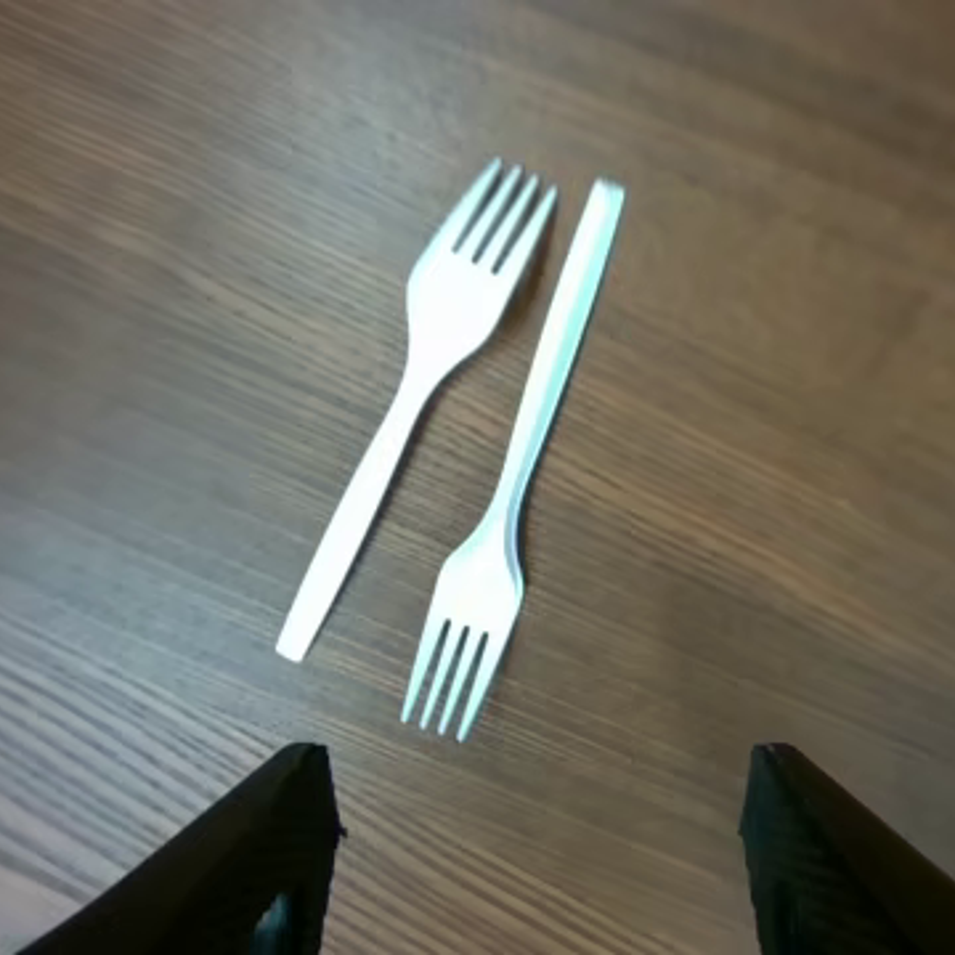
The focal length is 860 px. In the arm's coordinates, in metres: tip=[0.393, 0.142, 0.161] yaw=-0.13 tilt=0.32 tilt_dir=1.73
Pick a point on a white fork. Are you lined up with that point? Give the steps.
White fork: pixel (484, 248)
Spot straight below the gripper: (597, 505)
Gap right in the image ≈ -0.033 m
Gap up in the image ≈ 0.074 m
Image right, in the arm's axes = (cos(yaw), sin(yaw)) = (cos(-0.13), sin(-0.13)) = (0.992, -0.130)
Image up, in the arm's axes = (-sin(yaw), cos(yaw)) = (0.130, 0.992)
Move = gap right · image right + gap up · image up = -0.033 · (0.992, -0.130) + 0.074 · (0.130, 0.992) = (-0.023, 0.078) m
Target = tip + move = (0.393, 0.142) + (-0.023, 0.078) = (0.370, 0.220) m
Length of the move = √((-0.023)² + 0.078²) = 0.081 m
Lined up (within 0.02 m)? 0.081 ≥ 0.02, so no
